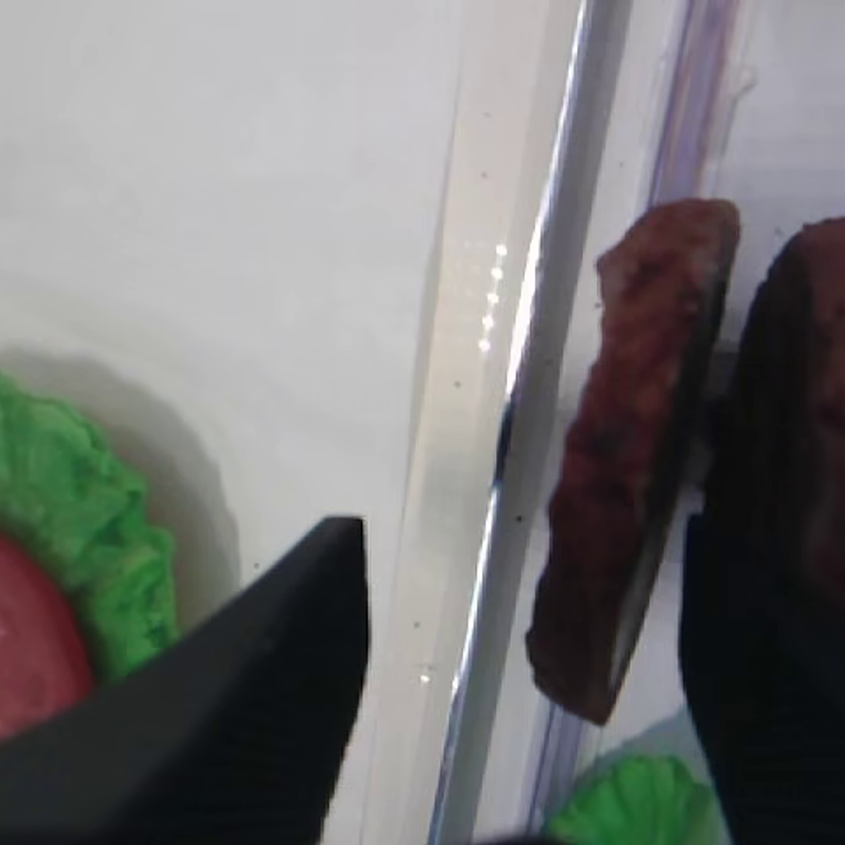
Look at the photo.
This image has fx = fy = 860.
Q: Give the end-effector-frame move to the tray-side patty seen at (638, 458), all three parts.
A: Go 1.5 cm to the right, 2.0 cm up and 0.5 cm back.
